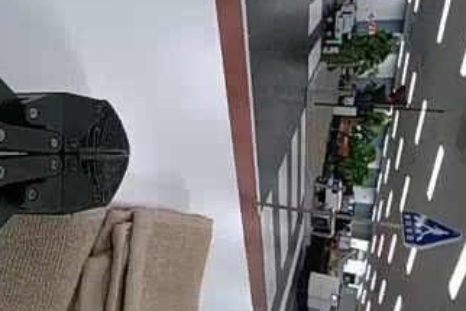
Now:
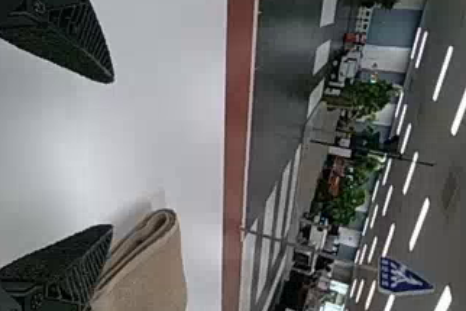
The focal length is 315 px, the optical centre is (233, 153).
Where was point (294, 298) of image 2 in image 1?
[317, 261]
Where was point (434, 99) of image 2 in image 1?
[439, 42]
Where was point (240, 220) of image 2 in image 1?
[255, 194]
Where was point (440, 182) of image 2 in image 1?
[454, 128]
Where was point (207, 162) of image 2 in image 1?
[213, 140]
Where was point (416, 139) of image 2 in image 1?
[422, 87]
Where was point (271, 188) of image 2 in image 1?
[281, 158]
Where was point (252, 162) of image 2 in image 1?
[259, 134]
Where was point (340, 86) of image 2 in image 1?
[338, 43]
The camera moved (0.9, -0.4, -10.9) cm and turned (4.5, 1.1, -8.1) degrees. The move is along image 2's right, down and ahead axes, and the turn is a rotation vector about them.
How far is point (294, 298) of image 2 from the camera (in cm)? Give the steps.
Same point in image 1: (317, 261)
Lens distortion: small
Without the rotation = (317, 261) rotated by (-4.5, -1.1, 8.1) degrees = (295, 300)
Shift in y = 300 - 298 = 2 px, too small to triangulate
Depth by eye ≈ 888.1 cm
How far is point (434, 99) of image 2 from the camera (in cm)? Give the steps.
Same point in image 1: (439, 42)
Lens distortion: small
Without the rotation = (439, 42) rotated by (-4.5, -1.1, 8.1) degrees = (438, 99)
Shift in x = 438 - 434 = 4 px, too small to triangulate
Depth by eye ≈ 757.2 cm
